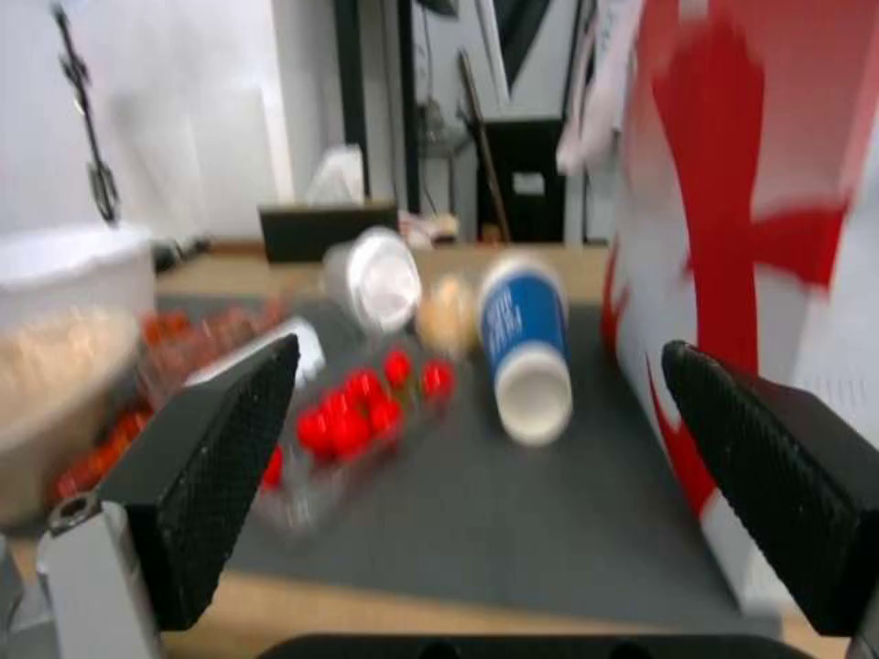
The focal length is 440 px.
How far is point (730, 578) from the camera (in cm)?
23.9
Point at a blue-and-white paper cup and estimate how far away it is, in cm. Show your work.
Location: (523, 300)
Edges: (485, 352), (567, 347)
Apparent size = sqrt((567 - 485)^2 + (352 - 347)^2) = 82 px
True size ≈ 6.7 cm
Depth = focal length * true size / apparent size = 440 * 6.7 / 82 = 36.0 cm
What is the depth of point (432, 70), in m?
2.624
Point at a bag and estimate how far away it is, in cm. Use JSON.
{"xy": [746, 248], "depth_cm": 21.4}
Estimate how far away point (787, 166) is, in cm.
18.9
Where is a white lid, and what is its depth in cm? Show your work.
Location: (532, 381)
Edges: (497, 399), (570, 389)
Apparent size = sqrt((570 - 497)^2 + (399 - 389)^2) = 74 px
True size ≈ 5.6 cm
Depth = focal length * true size / apparent size = 440 * 5.6 / 74 = 33.3 cm
